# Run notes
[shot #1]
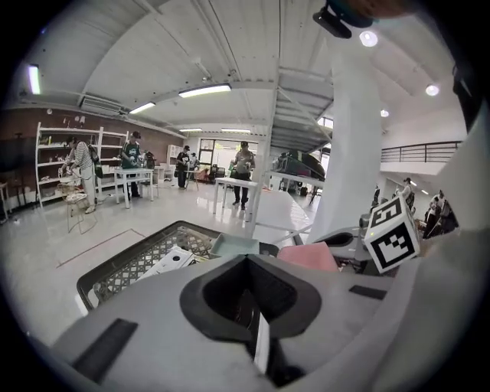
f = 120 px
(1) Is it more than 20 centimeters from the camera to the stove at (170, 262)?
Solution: yes
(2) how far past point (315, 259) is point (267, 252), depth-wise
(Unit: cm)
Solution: Something like 34.3 centimeters.
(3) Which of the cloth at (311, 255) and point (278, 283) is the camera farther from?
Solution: That would be the cloth at (311, 255).
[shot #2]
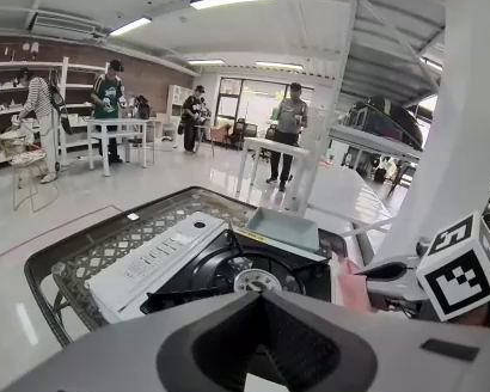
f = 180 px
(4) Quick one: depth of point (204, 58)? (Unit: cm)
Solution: I'd estimate 435.2 centimeters.
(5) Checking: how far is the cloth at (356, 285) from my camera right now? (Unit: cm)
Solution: About 20.1 centimeters from the camera.
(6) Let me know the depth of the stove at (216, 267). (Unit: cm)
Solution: Approximately 24.9 centimeters.
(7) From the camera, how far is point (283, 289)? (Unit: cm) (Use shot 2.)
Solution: It's about 23.4 centimeters away.
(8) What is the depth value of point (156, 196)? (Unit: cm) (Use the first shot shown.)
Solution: Somewhere near 284.2 centimeters.
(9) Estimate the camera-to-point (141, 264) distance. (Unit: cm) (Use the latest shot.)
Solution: Around 22.8 centimeters.
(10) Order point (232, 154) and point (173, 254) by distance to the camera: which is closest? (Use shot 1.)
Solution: Point (173, 254) is the nearer one.
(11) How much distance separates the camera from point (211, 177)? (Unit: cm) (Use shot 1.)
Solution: Roughly 486.0 centimeters from the viewpoint.
